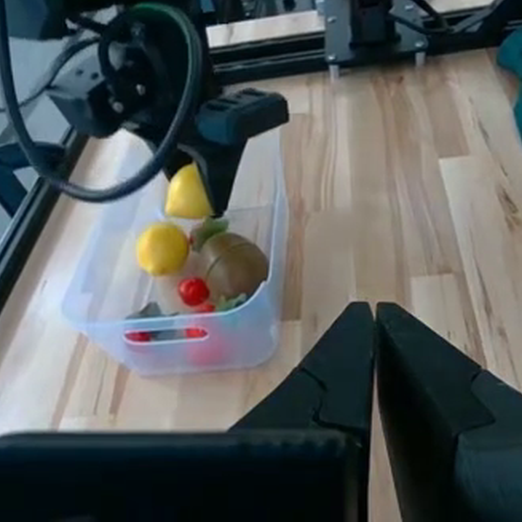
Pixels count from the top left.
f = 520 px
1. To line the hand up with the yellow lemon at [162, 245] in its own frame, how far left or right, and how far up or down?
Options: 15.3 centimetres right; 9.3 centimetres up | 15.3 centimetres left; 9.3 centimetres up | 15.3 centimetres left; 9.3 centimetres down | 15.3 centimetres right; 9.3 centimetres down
15.3 centimetres left; 9.3 centimetres down
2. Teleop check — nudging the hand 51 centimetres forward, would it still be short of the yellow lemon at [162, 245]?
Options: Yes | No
No
